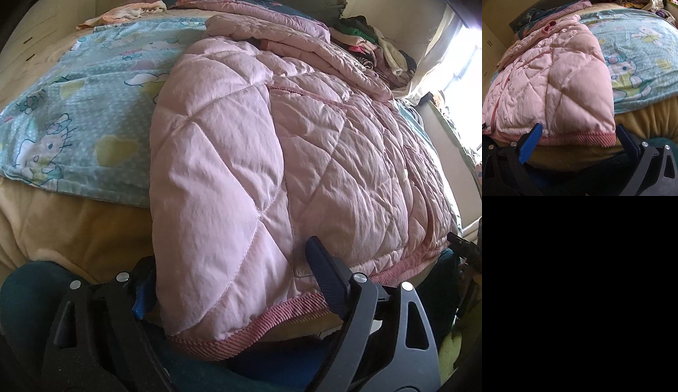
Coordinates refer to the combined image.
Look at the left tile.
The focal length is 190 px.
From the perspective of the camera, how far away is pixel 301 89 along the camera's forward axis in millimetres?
158

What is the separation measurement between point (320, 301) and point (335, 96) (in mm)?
220

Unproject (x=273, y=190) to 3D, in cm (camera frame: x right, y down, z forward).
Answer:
(1.8, -0.1, 10.1)

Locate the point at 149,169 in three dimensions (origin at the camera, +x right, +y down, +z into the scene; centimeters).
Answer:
(-6.0, -1.5, 10.9)

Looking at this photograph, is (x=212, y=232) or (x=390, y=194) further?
(x=390, y=194)

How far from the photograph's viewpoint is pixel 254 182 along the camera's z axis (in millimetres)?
92

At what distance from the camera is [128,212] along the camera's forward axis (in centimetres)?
9.8

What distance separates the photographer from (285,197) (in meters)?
0.11

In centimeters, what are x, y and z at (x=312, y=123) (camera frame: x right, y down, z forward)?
(5.7, -5.5, 13.4)

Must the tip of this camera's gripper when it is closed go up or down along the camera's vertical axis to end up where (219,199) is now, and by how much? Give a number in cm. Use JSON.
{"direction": "up", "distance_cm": 3.2}

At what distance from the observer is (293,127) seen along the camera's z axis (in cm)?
13.1

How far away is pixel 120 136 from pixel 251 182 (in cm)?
10.5

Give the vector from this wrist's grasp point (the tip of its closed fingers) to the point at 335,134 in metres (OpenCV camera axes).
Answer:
(0.079, -0.083, 0.005)

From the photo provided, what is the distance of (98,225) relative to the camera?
0.09m

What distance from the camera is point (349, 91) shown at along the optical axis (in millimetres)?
245

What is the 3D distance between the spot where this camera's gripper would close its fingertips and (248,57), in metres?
0.18

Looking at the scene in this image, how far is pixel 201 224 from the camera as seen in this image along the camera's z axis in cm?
6.8

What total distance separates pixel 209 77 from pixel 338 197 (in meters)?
0.12

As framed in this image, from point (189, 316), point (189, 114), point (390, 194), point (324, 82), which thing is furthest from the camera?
point (324, 82)

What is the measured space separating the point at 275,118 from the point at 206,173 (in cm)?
8.5

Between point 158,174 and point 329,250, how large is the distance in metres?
0.11

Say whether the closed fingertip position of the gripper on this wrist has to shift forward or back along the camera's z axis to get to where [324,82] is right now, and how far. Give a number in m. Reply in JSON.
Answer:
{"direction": "forward", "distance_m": 0.068}

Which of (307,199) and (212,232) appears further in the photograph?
(307,199)

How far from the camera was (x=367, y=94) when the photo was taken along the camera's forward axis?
0.955ft

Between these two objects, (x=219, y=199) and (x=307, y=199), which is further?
(x=307, y=199)

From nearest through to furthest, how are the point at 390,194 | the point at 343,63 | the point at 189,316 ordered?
the point at 189,316
the point at 390,194
the point at 343,63

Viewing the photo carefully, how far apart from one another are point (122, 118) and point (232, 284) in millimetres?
144
